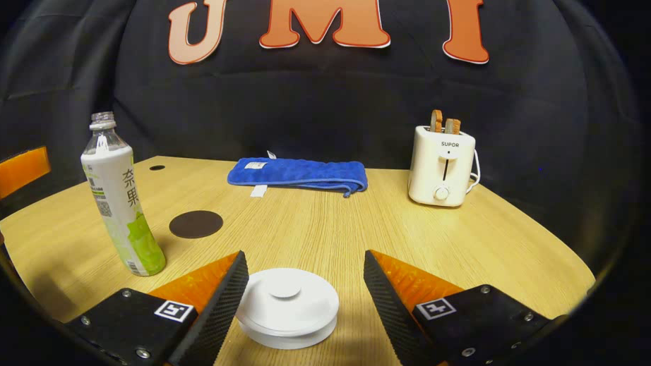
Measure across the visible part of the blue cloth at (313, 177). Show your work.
Real span: about 34.5 cm
Edges: (228, 174), (366, 180)
Span in pixels = sqrt((366 - 228)^2 + (180 - 174)^2) = 138 px
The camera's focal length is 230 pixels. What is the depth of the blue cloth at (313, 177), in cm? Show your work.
Depth = focal length * real span / span in pixels = 230 * 34.5 / 138 = 57.5 cm
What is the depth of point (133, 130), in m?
0.809
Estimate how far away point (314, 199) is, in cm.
46.1
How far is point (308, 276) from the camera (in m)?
0.152
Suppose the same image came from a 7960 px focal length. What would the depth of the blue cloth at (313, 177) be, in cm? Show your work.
Depth = focal length * real span / span in pixels = 7960 * 34.5 / 138 = 1990.0 cm
